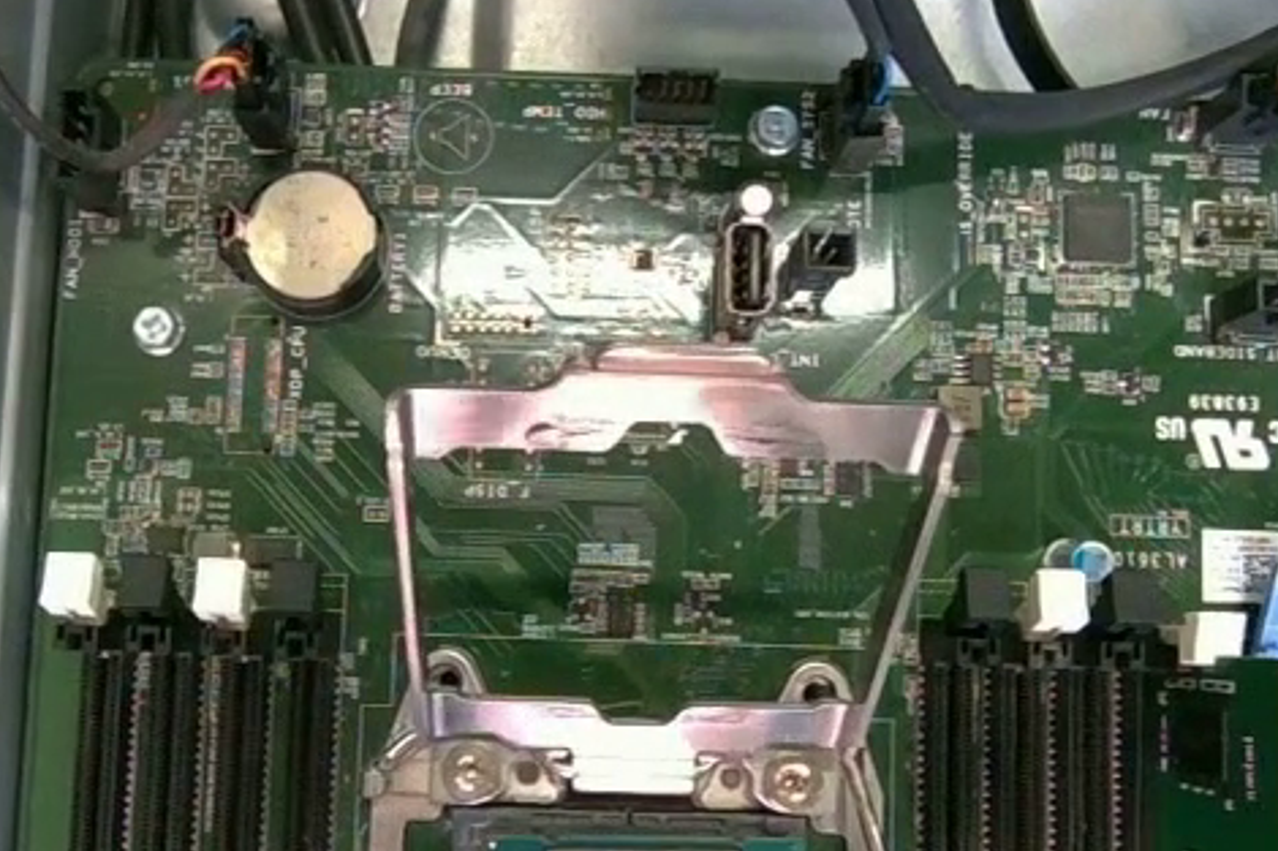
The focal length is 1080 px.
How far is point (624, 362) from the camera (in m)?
0.107
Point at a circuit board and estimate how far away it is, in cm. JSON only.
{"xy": [1031, 286], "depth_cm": 16.9}
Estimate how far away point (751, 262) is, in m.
0.155
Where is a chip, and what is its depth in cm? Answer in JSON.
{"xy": [1097, 218], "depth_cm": 17.0}
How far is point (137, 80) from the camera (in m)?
0.169
